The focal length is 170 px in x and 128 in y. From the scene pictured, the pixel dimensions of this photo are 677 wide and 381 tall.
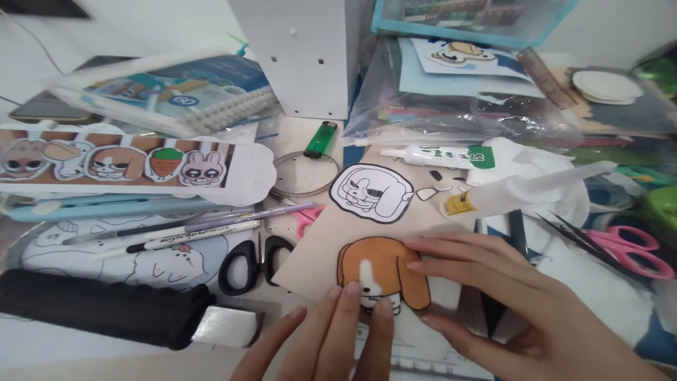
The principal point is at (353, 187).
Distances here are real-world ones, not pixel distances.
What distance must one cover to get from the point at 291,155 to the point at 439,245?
202 mm

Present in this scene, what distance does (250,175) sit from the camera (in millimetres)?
161

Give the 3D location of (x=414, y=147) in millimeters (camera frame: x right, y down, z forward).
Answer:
(62, -54, 170)

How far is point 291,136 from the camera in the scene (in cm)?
23.1

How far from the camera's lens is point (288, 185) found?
19.4cm

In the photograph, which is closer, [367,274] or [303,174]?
[367,274]

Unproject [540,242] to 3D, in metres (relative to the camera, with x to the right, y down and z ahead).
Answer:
(0.191, 0.074, 0.170)

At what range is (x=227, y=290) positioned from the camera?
138 millimetres

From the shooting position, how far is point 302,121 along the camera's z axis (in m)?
0.244

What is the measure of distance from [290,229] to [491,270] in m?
0.162

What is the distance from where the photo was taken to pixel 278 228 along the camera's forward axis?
0.554 feet

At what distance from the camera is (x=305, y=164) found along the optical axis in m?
0.211

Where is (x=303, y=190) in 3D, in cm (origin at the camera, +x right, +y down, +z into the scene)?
(-5.7, 0.4, 19.2)

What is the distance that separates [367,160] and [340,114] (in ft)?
0.379

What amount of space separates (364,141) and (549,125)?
20.6 cm

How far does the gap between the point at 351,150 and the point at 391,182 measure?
0.081 m

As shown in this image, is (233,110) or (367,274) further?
(233,110)

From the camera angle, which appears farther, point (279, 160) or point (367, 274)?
point (279, 160)

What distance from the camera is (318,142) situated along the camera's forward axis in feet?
0.677

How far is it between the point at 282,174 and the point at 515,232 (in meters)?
0.264

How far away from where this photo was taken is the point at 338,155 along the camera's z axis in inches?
8.75
